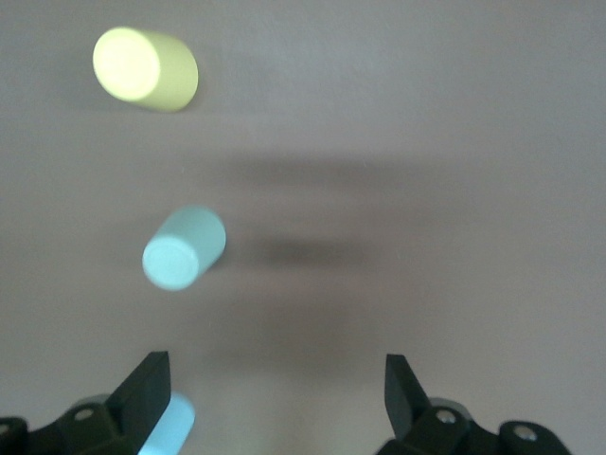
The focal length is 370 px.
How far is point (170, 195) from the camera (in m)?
0.421
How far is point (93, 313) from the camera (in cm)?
47.0
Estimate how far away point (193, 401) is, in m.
0.512
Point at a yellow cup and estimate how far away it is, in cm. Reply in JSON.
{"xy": [146, 68], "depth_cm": 30.3}
